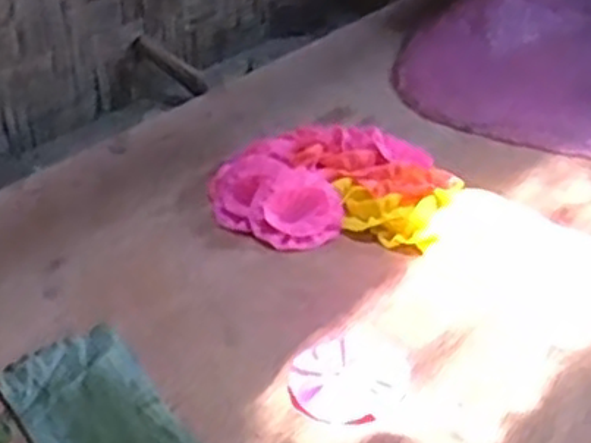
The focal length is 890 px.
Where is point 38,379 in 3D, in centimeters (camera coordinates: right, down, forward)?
(-17.0, 10.4, 60.5)

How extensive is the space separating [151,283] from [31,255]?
103mm

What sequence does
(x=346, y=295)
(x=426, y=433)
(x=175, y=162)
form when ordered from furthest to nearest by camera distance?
1. (x=175, y=162)
2. (x=346, y=295)
3. (x=426, y=433)

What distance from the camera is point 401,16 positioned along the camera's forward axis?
125.4 cm

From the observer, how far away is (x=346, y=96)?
100.3cm

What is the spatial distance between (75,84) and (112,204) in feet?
1.061

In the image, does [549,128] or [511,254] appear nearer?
[511,254]

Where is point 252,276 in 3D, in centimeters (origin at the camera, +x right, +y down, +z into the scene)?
(-3.3, 4.2, 69.4)

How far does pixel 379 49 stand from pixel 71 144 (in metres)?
0.373

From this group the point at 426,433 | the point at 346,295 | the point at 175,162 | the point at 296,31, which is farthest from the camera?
the point at 296,31

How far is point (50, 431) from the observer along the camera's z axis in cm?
57.5

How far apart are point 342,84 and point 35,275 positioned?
44.4 cm

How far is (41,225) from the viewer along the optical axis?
0.756 meters

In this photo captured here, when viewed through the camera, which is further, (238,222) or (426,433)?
(238,222)

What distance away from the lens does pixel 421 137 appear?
95.3 cm

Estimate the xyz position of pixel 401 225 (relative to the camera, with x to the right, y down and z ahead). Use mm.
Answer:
(87, 3, 729)

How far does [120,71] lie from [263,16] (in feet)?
0.814

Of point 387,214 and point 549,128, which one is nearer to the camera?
point 387,214

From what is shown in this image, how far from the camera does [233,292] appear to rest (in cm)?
67.0

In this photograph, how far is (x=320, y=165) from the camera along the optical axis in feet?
2.621

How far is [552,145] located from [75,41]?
21.77 inches

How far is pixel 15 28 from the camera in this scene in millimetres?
966

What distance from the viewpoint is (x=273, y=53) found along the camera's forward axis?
4.174ft
